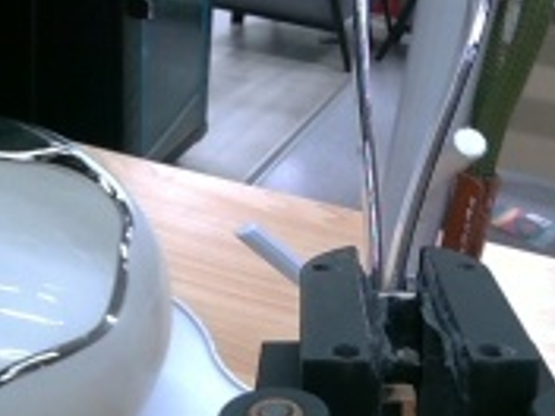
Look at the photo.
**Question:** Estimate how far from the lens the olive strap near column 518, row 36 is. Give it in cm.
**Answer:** 17.0

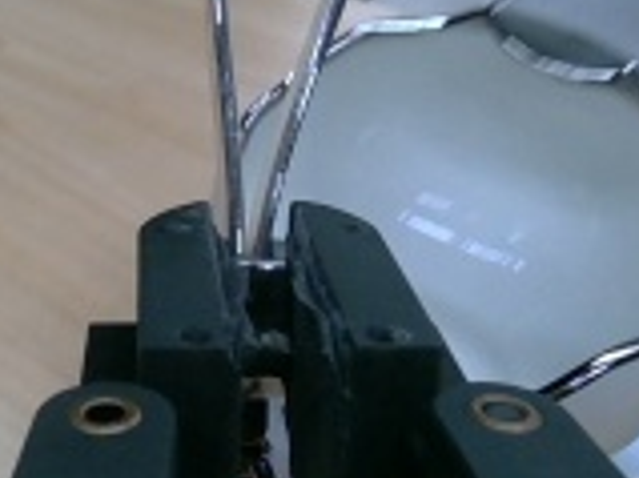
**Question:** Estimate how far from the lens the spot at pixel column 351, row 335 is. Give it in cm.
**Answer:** 8.0

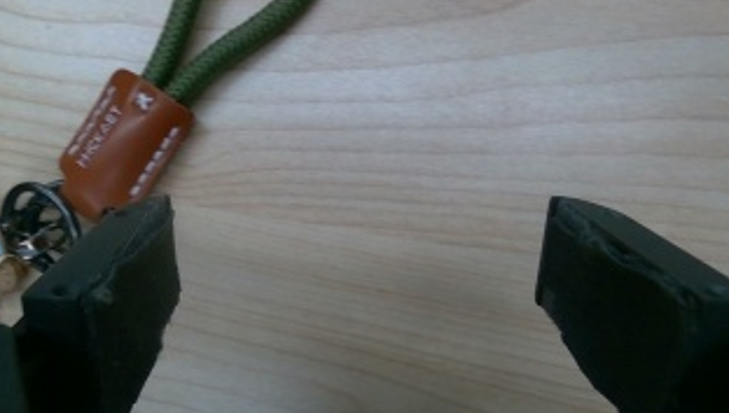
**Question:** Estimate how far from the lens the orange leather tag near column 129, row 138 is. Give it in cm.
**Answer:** 12.6

